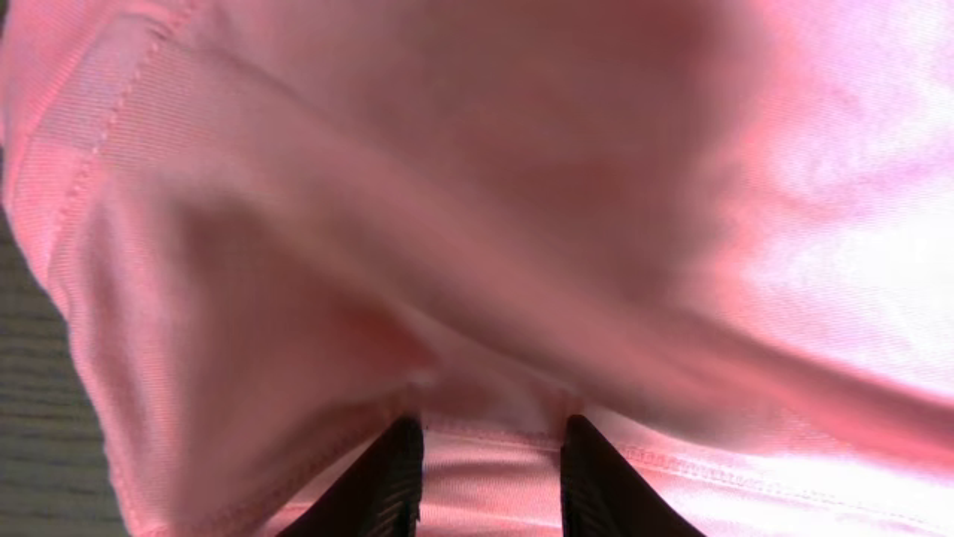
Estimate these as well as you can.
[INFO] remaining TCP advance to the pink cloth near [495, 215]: 13 millimetres
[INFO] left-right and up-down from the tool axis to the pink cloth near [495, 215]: 3 millimetres right, then 42 millimetres up
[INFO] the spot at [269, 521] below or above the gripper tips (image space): below
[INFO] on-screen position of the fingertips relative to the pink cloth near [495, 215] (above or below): below
